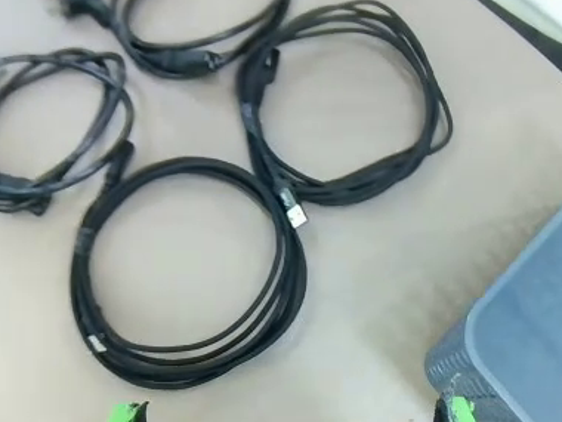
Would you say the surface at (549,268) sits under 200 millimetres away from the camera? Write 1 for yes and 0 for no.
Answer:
0
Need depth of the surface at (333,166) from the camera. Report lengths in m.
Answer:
about 0.401 metres
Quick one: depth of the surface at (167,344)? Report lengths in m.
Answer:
about 0.354 metres
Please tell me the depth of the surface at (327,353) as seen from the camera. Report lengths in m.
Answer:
about 0.351 metres
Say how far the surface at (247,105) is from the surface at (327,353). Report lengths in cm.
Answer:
about 19.0 centimetres
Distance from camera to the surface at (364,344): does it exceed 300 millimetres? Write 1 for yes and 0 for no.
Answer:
1
